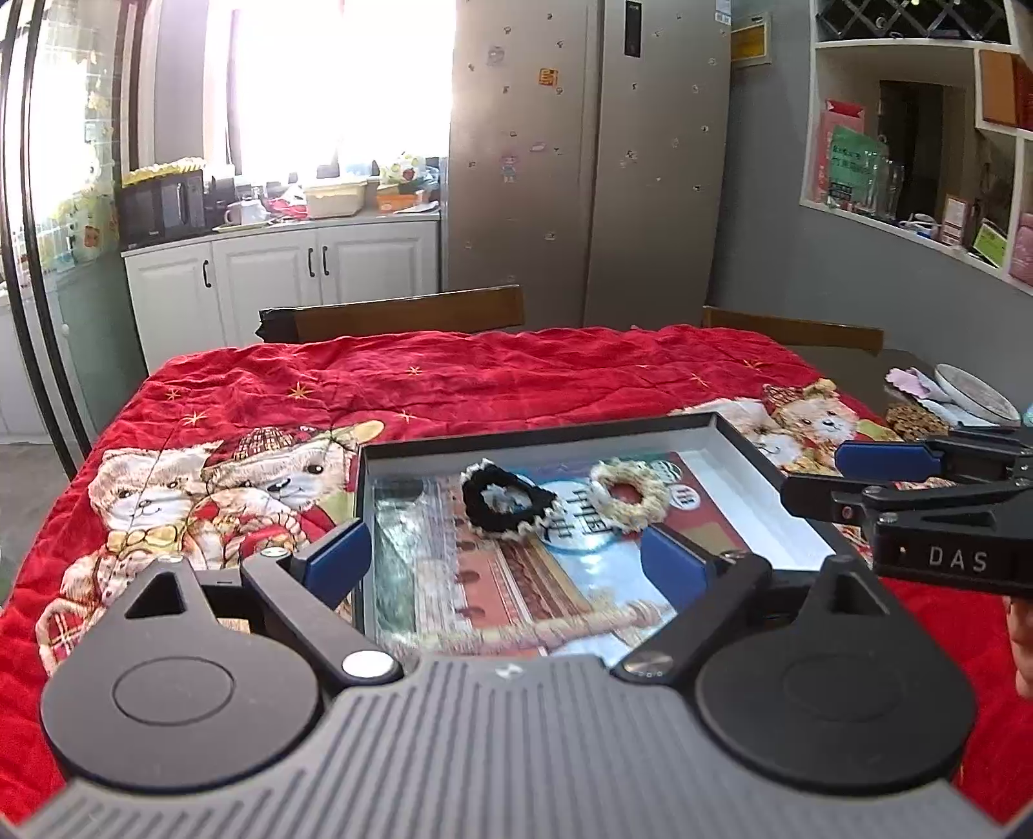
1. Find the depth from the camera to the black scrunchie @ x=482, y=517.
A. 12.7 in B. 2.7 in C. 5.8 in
A
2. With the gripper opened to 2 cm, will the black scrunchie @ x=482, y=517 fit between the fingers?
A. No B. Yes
A
